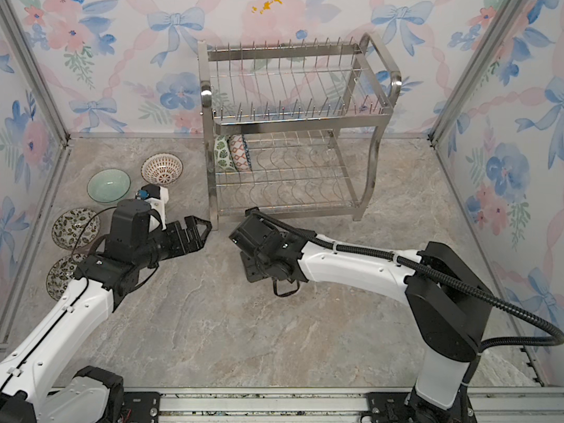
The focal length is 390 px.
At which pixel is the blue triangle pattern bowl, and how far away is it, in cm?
(236, 143), 103.7 cm
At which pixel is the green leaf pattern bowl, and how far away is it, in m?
(223, 161), 1.034 m
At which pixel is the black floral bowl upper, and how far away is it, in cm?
(74, 228), 100.2 cm
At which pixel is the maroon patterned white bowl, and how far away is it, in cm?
(162, 168), 112.8 cm
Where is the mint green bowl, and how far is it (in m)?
(109, 186), 1.074 m
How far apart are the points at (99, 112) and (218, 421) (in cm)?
89.2
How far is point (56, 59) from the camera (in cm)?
104.7
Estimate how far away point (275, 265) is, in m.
0.647
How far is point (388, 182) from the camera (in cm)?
112.3
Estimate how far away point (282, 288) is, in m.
0.920
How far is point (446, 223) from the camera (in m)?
1.035
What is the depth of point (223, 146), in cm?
102.6
